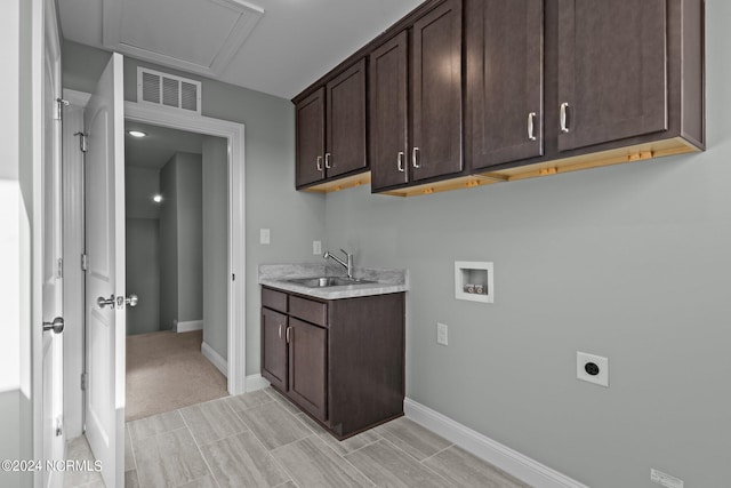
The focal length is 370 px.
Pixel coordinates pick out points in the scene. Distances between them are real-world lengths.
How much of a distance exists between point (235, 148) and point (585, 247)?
2465mm

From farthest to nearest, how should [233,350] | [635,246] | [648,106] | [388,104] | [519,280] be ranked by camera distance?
[233,350] > [388,104] > [519,280] > [635,246] > [648,106]

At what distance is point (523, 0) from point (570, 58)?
0.36m

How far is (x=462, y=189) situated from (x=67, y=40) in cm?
257

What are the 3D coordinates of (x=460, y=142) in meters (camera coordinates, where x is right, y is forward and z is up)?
(0.46, 1.79, 0.49)

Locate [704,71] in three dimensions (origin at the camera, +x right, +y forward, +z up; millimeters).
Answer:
(1174, 1280, 598)

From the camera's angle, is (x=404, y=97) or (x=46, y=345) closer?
(x=46, y=345)

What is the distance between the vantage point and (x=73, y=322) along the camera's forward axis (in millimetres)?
2262

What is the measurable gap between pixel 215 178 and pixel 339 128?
1.71 meters

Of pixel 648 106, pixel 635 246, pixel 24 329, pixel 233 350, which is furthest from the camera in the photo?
pixel 233 350

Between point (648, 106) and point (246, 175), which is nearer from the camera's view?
point (648, 106)

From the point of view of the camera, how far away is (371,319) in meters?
2.31

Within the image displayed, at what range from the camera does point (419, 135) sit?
6.57ft

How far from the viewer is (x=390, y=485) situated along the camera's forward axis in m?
1.77

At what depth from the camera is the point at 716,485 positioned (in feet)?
4.14

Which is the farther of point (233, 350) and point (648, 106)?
point (233, 350)

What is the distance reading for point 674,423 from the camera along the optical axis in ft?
4.44

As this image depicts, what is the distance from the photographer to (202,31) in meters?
2.20

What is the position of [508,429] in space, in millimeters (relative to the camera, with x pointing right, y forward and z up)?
(729, 1877, -941)

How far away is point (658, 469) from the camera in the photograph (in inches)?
54.9

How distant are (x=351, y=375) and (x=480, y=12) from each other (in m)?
2.02

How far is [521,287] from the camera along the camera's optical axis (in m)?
1.82

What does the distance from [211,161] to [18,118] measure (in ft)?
10.2
